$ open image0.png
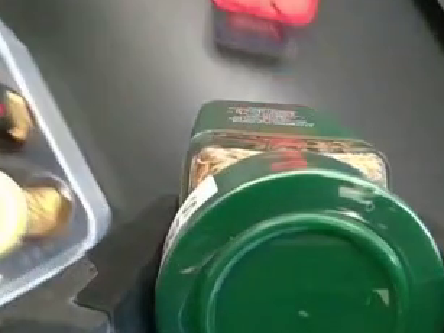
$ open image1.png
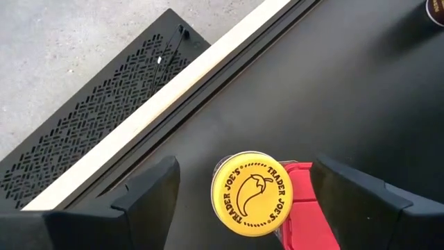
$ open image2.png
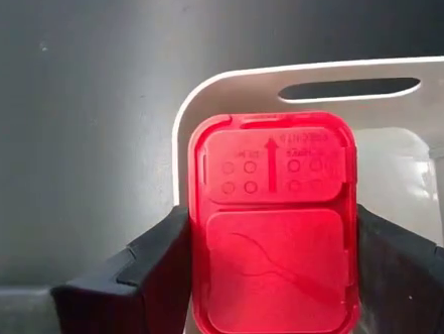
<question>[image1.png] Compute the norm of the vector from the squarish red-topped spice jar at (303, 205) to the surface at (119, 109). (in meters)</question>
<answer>0.466 m</answer>
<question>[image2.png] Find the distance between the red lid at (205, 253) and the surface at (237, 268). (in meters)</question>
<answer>0.010 m</answer>
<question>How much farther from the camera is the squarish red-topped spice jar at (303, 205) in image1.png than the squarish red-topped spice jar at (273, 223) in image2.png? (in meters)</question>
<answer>0.068 m</answer>
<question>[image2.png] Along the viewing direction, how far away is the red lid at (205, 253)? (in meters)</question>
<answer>0.090 m</answer>
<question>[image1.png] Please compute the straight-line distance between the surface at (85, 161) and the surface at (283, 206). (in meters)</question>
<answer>0.200 m</answer>
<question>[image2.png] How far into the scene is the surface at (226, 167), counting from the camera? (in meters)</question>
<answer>0.090 m</answer>
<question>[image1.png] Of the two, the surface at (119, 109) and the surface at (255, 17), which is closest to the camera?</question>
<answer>The surface at (255, 17)</answer>
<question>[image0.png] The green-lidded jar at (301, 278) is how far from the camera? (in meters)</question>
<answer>0.070 m</answer>
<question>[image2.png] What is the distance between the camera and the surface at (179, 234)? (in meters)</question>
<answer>0.082 m</answer>
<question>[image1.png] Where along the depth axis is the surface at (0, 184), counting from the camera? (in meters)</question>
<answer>0.482 m</answer>
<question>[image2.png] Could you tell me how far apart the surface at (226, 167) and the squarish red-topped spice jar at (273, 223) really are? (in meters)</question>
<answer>0.020 m</answer>
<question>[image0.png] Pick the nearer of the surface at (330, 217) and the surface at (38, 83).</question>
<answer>The surface at (330, 217)</answer>
